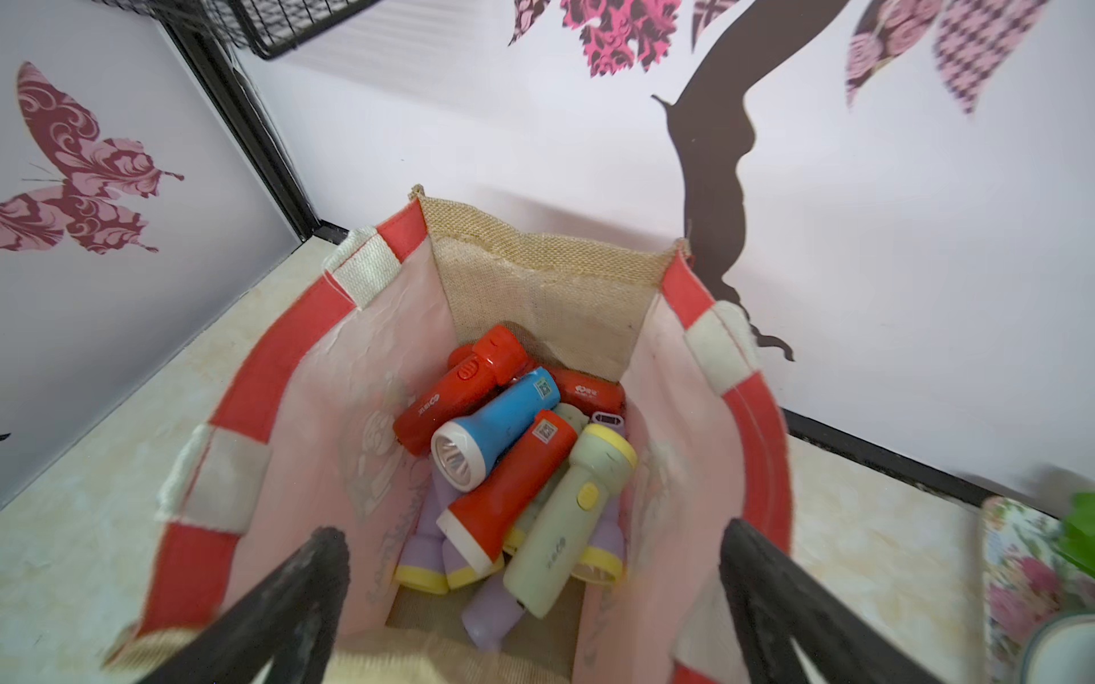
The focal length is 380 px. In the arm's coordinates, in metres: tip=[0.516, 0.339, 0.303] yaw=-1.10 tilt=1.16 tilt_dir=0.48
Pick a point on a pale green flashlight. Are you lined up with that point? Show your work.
Pale green flashlight: pixel (569, 514)
Where the gripper would land if lowered straight down: (545, 632)
Offset right in the image ~ 0.017 m
Offset up in the image ~ 0.054 m
Image right, in the arm's axes = (cos(yaw), sin(yaw)) = (cos(-1.10), sin(-1.10)) = (0.454, -0.891)
Image up, in the arm's axes = (-sin(yaw), cos(yaw)) = (0.891, 0.454)
Move = offset right * image right + offset up * image up = 0.017 * (0.454, -0.891) + 0.054 * (0.891, 0.454) = (0.056, 0.009) m
Target = tip + move = (0.516, 0.339) + (0.056, 0.009) = (0.572, 0.348) m
Length of the move = sqrt(0.056**2 + 0.009**2) = 0.057 m
Lined up (within 0.02 m)? 0.057 >= 0.02, so no
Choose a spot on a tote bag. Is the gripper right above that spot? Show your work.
Tote bag: pixel (546, 284)
Where the gripper would land if lowered straight down: (545, 632)
Offset right in the image ~ 0.005 m
Offset up in the image ~ 0.170 m
Image right, in the arm's axes = (cos(yaw), sin(yaw)) = (cos(-1.10), sin(-1.10)) = (0.454, -0.891)
Image up, in the arm's axes = (-sin(yaw), cos(yaw)) = (0.891, 0.454)
Move = offset right * image right + offset up * image up = 0.005 * (0.454, -0.891) + 0.170 * (0.891, 0.454) = (0.154, 0.073) m
Target = tip + move = (0.516, 0.339) + (0.154, 0.073) = (0.670, 0.412) m
Length of the move = sqrt(0.154**2 + 0.073**2) = 0.170 m
Lined up (within 0.02 m)? 0.170 >= 0.02, so no
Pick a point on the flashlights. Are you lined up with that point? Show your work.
Flashlights: pixel (510, 468)
Where the gripper would land if lowered straight down: (545, 632)
Offset right in the image ~ -0.024 m
Offset up in the image ~ 0.086 m
Image right, in the arm's axes = (cos(yaw), sin(yaw)) = (cos(-1.10), sin(-1.10)) = (0.454, -0.891)
Image up, in the arm's axes = (-sin(yaw), cos(yaw)) = (0.891, 0.454)
Move = offset right * image right + offset up * image up = -0.024 * (0.454, -0.891) + 0.086 * (0.891, 0.454) = (0.066, 0.060) m
Target = tip + move = (0.516, 0.339) + (0.066, 0.060) = (0.582, 0.399) m
Length of the move = sqrt(0.066**2 + 0.060**2) = 0.089 m
Lined up (within 0.02 m)? 0.089 >= 0.02, so no
